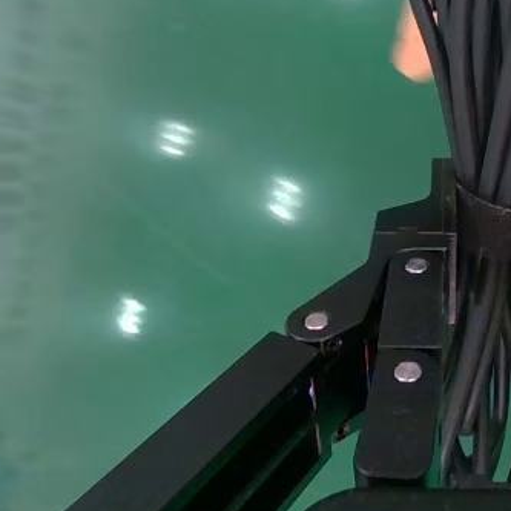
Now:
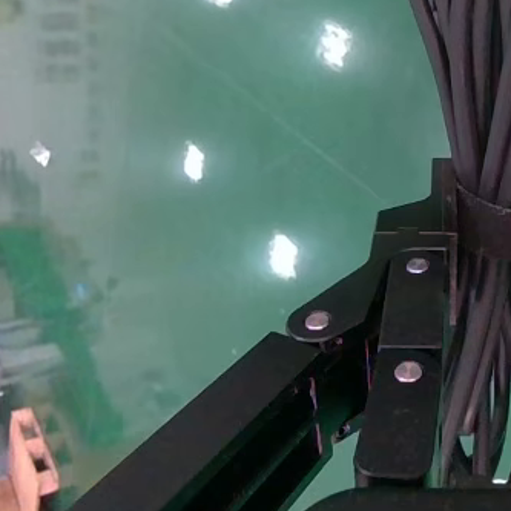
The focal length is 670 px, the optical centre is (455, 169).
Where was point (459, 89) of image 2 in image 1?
on the gripper
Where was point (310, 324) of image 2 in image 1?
on the gripper
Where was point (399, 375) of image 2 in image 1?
on the gripper
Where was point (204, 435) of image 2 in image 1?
on the gripper
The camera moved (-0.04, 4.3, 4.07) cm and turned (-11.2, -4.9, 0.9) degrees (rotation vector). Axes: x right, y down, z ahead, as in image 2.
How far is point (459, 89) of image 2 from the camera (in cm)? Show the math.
Match in image 1: it moves with the camera, so can't triangulate
Estimated depth ≈ 14.5 cm
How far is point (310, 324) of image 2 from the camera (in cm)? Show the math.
Match in image 1: it moves with the camera, so can't triangulate
Estimated depth ≈ 10.8 cm
